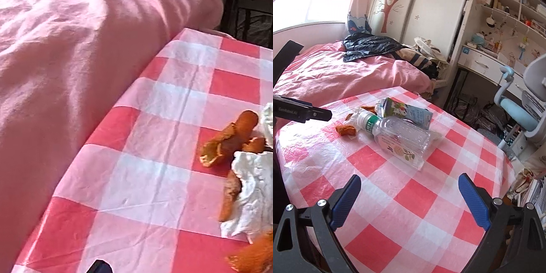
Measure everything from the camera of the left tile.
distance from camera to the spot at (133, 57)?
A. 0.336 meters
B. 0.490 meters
A. 0.336 meters
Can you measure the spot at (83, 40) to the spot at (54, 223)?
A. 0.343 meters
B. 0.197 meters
B. 0.197 meters
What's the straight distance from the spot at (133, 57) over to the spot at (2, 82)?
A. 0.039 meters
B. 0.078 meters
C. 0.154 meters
C. 0.154 meters
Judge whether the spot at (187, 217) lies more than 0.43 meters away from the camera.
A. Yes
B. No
B. No
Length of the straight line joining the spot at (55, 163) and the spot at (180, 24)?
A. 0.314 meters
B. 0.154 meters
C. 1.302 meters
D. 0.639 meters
A. 0.314 meters
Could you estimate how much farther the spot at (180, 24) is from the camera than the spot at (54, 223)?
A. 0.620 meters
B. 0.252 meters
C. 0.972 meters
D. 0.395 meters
B. 0.252 meters
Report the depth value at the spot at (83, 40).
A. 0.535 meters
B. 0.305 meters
B. 0.305 meters
